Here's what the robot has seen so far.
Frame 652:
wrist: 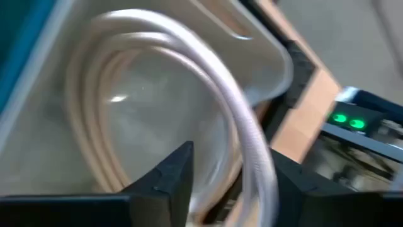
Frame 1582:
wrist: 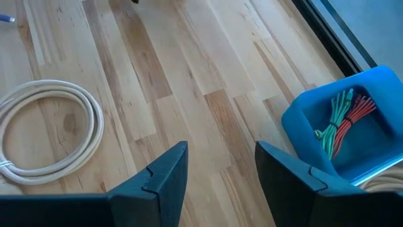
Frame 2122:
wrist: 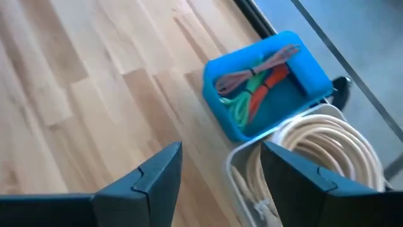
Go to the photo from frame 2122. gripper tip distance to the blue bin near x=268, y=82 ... 27.4 cm.
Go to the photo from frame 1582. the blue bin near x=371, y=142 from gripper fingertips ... 35.9 cm.
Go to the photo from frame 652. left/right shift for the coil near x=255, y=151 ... 0.8 cm to the right.
